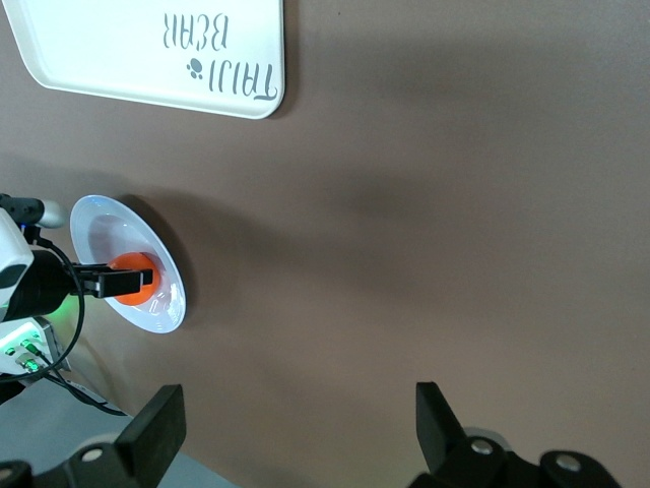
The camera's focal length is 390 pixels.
Query: The orange at (147, 296) or pixel (154, 52): which one is nearer the camera? Reply in plain English.
Result: Of the two, the orange at (147, 296) and pixel (154, 52), the one nearest the camera is pixel (154, 52).
Query: Range to the plate at (167, 299) in cm? Reply in plain English.
Result: From the viewpoint of this photo, the plate at (167, 299) is 55.9 cm away.
Query: At what distance from the camera does pixel (70, 363) appear in cm? Reply in plain English.
Result: Measured from the camera, pixel (70, 363) is 93.6 cm away.
Query: Looking at this photo, what's the depth of pixel (164, 434) in cm? Reply in plain English.
Result: The distance from the camera to pixel (164, 434) comes out to 13.0 cm.
Query: Compute the depth of pixel (217, 400) in camera coordinates. [cm] Reply in plain English.
Result: Pixel (217, 400) lies at roughly 66.7 cm from the camera.
